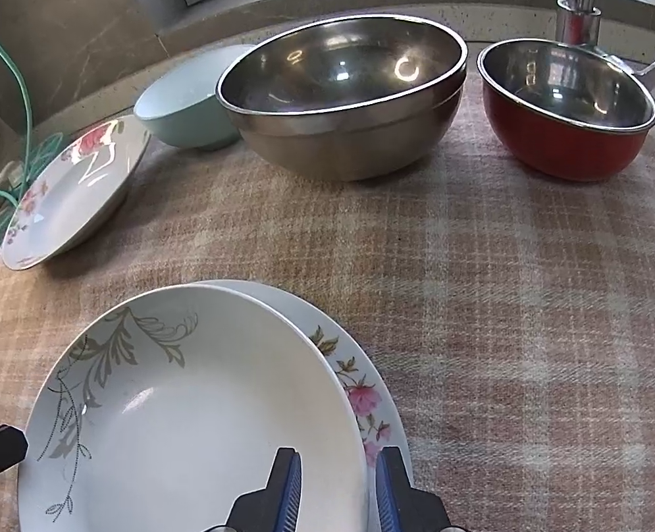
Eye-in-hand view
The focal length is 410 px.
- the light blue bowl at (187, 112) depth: 257 millimetres
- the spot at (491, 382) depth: 166 millimetres
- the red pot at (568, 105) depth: 227 millimetres
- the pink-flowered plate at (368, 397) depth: 148 millimetres
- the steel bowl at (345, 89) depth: 259 millimetres
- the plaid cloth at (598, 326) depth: 167 millimetres
